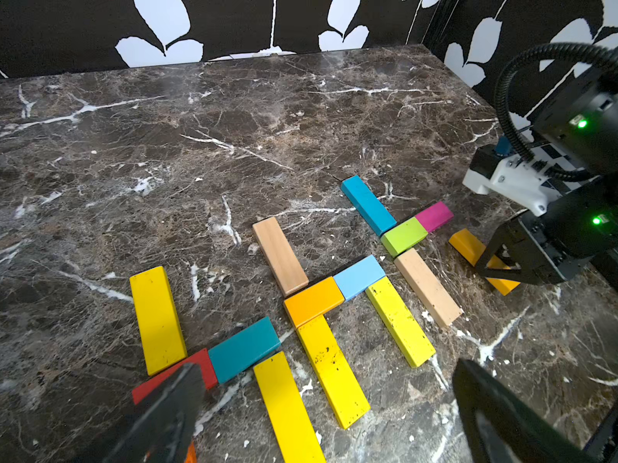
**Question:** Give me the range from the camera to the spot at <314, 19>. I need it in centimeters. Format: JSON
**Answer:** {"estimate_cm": 54.8}

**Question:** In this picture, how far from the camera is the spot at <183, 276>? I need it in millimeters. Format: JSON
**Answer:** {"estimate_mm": 287}

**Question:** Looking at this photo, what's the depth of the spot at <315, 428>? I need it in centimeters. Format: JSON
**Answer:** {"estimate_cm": 23.7}

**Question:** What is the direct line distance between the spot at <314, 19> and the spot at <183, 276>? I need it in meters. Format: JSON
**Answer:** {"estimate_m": 0.558}

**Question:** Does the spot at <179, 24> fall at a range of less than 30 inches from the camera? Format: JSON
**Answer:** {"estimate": true}

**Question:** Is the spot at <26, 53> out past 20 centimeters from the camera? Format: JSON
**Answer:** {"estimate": true}

